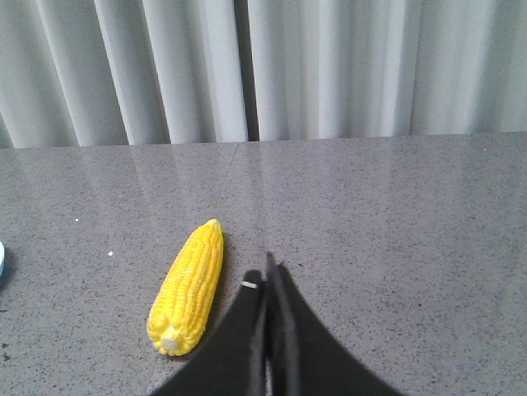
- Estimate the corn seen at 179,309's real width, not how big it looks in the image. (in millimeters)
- about 47mm
